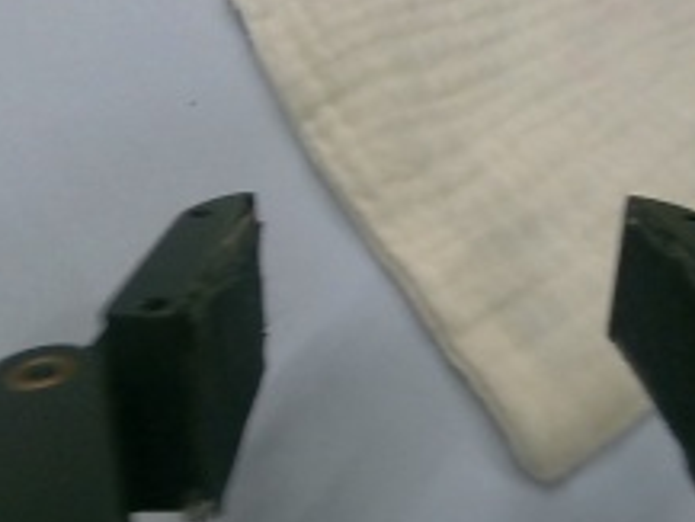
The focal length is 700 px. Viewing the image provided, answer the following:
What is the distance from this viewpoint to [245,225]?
9.5 centimetres

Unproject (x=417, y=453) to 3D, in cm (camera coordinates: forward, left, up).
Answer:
(12.4, -1.3, -3.5)

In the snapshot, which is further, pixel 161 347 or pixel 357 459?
pixel 357 459

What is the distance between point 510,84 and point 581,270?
51mm

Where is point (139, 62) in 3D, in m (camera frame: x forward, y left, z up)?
(0.166, 0.048, 0.046)

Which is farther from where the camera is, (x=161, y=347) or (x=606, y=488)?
(x=606, y=488)

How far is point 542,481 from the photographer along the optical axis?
0.400 feet

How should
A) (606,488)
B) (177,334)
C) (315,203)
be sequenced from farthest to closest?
(315,203), (606,488), (177,334)

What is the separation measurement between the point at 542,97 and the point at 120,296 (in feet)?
0.40

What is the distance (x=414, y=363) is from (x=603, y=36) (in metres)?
0.10

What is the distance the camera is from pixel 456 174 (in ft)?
0.50

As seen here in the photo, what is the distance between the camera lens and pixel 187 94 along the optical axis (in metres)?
0.16

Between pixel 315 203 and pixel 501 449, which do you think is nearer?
pixel 501 449

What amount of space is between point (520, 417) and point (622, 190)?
5.9 centimetres

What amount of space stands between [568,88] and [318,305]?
8.3 cm

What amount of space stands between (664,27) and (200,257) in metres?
0.15

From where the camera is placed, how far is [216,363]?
0.08 meters

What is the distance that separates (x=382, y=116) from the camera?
160mm

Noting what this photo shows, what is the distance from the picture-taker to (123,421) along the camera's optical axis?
0.245 ft

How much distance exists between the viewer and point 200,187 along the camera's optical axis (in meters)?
0.15

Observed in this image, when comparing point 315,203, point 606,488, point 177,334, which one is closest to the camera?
point 177,334

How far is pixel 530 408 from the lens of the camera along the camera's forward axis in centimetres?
12.8

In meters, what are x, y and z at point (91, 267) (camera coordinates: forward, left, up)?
(0.141, 0.050, -0.001)
